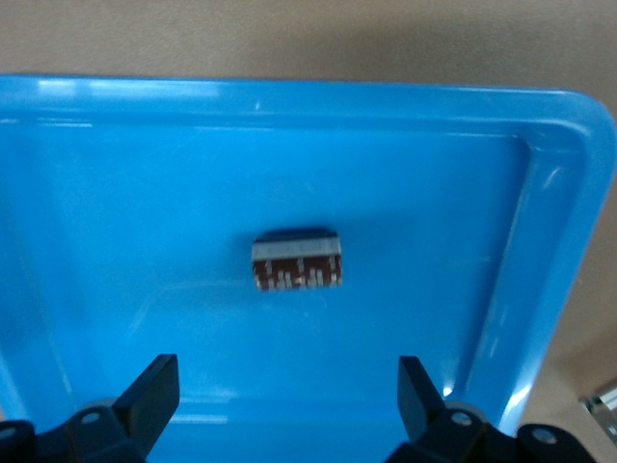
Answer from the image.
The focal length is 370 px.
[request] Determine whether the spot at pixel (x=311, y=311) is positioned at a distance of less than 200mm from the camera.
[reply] No.
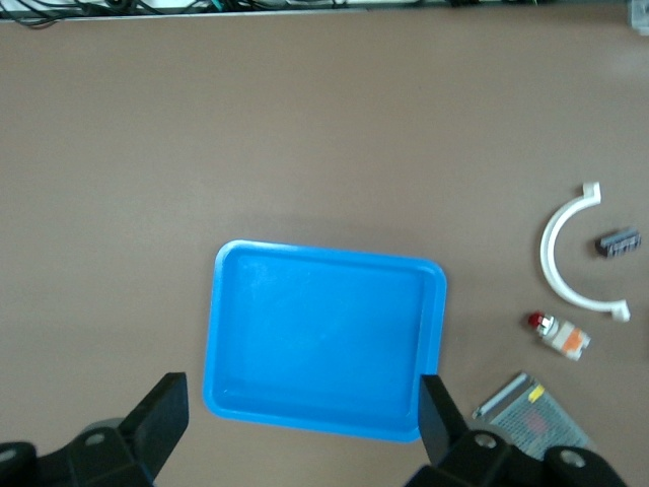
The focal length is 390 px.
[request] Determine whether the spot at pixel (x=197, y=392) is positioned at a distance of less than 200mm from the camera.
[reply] No.
